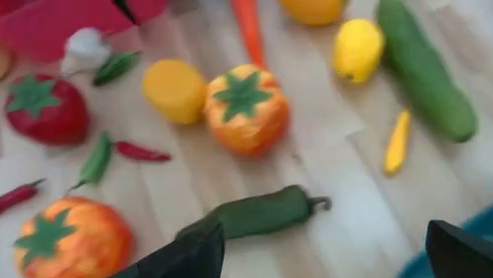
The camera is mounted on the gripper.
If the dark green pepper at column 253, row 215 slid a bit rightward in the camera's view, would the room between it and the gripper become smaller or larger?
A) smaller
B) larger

A

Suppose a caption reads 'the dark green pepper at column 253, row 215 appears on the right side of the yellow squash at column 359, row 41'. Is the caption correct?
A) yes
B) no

B

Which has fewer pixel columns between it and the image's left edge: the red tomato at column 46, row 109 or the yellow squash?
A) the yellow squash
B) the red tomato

B

